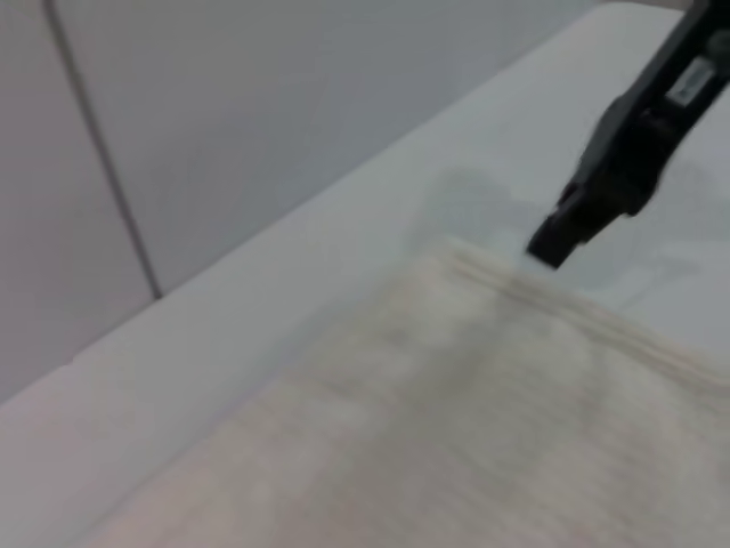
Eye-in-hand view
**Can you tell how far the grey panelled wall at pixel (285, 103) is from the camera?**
46.6cm.

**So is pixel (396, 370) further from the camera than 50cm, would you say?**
No.

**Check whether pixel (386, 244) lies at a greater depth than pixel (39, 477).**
Yes.

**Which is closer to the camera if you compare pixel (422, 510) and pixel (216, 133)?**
Pixel (422, 510).

